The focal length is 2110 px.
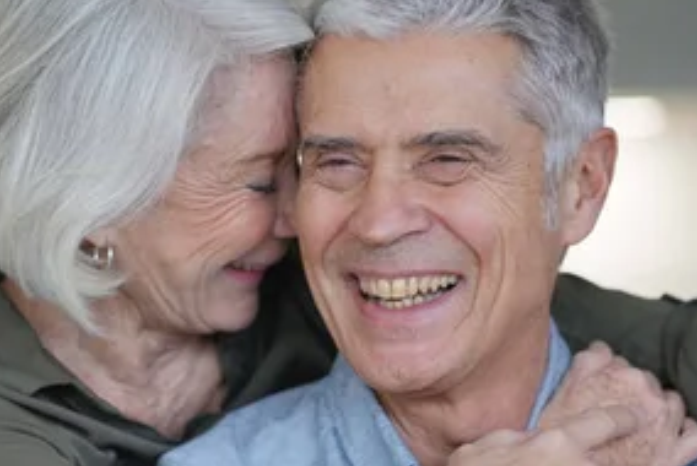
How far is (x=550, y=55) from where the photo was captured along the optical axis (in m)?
1.69

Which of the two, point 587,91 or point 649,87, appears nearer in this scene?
point 587,91

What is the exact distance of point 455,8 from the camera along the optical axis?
166 centimetres

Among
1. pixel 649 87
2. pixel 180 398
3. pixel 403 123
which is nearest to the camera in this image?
pixel 403 123

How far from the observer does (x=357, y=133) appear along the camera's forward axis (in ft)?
5.47

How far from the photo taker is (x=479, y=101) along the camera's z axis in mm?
1665

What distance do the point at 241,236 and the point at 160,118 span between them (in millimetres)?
126

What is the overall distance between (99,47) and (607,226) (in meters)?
4.87

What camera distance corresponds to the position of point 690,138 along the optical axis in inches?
257

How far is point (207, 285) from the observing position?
1.87m

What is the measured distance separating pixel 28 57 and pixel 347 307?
351mm

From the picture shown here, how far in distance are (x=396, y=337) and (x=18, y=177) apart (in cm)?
37

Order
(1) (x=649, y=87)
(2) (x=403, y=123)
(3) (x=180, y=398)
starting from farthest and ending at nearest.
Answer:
(1) (x=649, y=87) > (3) (x=180, y=398) > (2) (x=403, y=123)

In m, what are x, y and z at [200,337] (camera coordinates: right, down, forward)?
(-0.14, 0.10, 1.99)

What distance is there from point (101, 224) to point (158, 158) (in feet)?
0.26

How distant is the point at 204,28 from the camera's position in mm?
1793

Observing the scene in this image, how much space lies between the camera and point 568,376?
1.78 m

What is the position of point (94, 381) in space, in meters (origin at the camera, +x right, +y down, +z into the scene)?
(-0.23, 0.14, 1.92)

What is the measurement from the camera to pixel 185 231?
1823mm

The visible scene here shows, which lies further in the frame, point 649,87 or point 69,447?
point 649,87

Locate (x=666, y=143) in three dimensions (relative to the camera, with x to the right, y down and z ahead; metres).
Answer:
(0.97, -0.27, 6.53)

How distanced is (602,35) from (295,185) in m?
0.30
